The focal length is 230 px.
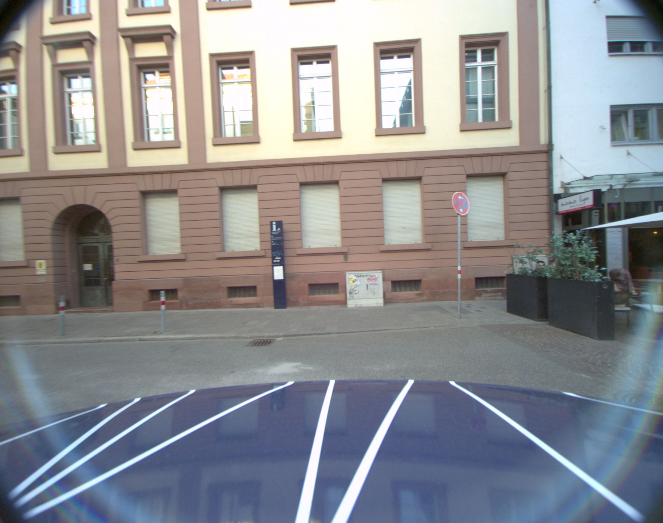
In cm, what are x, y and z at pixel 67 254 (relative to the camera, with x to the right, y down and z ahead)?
(-944, -32, 827)

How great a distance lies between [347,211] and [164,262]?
6209 millimetres

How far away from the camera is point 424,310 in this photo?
7059 mm

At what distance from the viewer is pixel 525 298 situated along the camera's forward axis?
5306 mm

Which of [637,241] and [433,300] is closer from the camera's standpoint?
[433,300]

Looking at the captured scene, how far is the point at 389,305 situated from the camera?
24.6 feet

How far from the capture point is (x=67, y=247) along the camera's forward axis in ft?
27.2

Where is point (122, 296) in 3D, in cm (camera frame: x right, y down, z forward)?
(-703, 109, 777)

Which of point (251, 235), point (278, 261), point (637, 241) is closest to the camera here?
point (278, 261)

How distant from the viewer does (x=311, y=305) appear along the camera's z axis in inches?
299

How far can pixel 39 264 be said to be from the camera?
25.8 ft

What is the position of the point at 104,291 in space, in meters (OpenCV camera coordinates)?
(-8.35, 1.02, 8.51)

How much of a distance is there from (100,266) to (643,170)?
60.6 ft

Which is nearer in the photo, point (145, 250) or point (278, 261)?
point (278, 261)

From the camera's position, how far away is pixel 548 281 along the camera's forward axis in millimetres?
4931

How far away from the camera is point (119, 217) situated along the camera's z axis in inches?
305

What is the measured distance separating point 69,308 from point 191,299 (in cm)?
473

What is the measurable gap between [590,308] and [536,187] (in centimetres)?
506

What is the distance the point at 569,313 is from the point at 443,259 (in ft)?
11.3

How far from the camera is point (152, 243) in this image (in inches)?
314

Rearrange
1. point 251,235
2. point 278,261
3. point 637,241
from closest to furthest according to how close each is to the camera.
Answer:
1. point 278,261
2. point 251,235
3. point 637,241

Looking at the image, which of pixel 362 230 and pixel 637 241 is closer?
pixel 362 230

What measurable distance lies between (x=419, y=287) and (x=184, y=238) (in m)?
7.89
